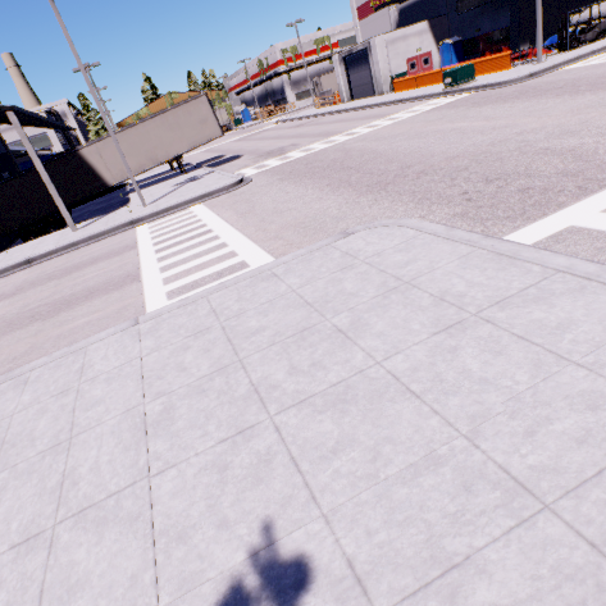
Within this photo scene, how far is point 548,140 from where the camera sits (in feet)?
35.9

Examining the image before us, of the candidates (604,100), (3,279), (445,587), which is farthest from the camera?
(3,279)

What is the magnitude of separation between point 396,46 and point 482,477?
44.3 m

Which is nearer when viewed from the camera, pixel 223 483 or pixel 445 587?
pixel 445 587

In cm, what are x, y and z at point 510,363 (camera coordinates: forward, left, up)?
(382, -190, -55)

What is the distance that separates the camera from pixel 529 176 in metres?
8.93

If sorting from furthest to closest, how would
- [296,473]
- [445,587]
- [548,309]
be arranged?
[548,309], [296,473], [445,587]

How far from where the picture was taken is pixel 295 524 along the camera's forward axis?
2.96 meters

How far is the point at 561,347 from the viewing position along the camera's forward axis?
3.81 meters

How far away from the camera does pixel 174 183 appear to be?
24.5 m

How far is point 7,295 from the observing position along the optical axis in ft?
41.9

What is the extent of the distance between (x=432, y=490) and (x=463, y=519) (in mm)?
279

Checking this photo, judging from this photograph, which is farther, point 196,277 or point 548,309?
point 196,277

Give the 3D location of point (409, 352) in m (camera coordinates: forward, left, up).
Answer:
(4.34, -1.11, -0.53)

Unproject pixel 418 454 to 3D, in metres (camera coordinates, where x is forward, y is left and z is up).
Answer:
(3.22, -0.89, -1.18)

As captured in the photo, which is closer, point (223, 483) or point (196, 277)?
point (223, 483)

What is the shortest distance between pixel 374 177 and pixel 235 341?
29.5ft

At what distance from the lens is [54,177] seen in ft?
80.8

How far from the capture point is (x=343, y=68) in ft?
146

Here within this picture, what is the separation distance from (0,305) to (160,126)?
59.2 ft

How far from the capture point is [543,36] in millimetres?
35003

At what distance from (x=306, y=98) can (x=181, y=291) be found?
265ft

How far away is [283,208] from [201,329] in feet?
23.9
